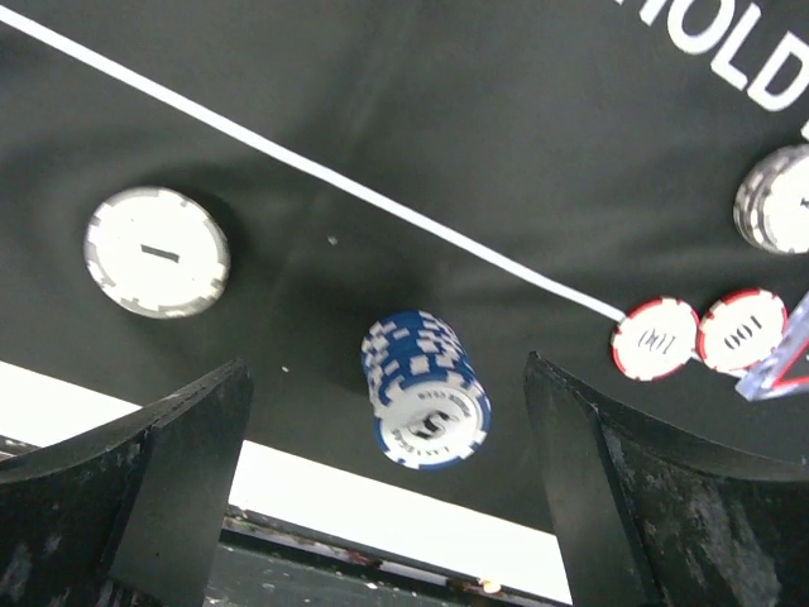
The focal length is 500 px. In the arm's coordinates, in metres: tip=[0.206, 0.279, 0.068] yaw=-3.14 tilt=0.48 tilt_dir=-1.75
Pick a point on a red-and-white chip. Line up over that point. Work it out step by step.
Red-and-white chip: at (652, 340)
Where the gripper would land: (379, 303)
Offset right in the picture ≈ 0.118 m
Offset up in the picture ≈ -0.023 m
Picture right, in the arm's axes = (cos(yaw), sin(yaw)) = (cos(-3.14), sin(-3.14)) = (-1.000, -0.002)
Picture up, in the arm's axes = (-sin(yaw), cos(yaw)) = (0.002, -1.000)
Move = offset right × picture right + offset up × picture up = 0.118 × (-1.000, -0.002) + (-0.023) × (0.002, -1.000) = (-0.118, 0.023) m
New position = tip + move = (0.206, 0.279) + (-0.118, 0.023) = (0.088, 0.302) m
Distance to move = √((-0.118)² + 0.023²) = 0.120 m
Lined up already (within 0.02 m)? 0.120 ≥ 0.02, so no
